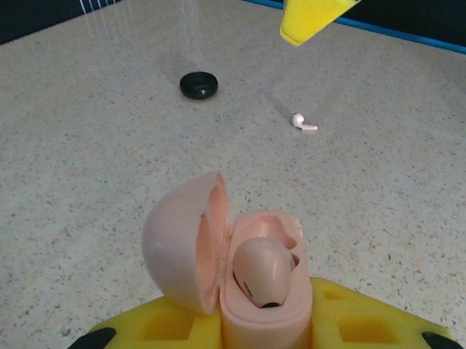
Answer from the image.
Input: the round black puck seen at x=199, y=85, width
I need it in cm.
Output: 4.8 centimeters.
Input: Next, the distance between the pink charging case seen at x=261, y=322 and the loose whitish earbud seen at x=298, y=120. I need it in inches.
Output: 13.2 inches.
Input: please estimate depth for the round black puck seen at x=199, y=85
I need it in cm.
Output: 40.9 centimeters.
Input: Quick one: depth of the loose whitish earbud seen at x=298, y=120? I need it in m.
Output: 0.382 meters.
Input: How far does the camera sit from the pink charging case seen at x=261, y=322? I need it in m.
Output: 0.062 meters.
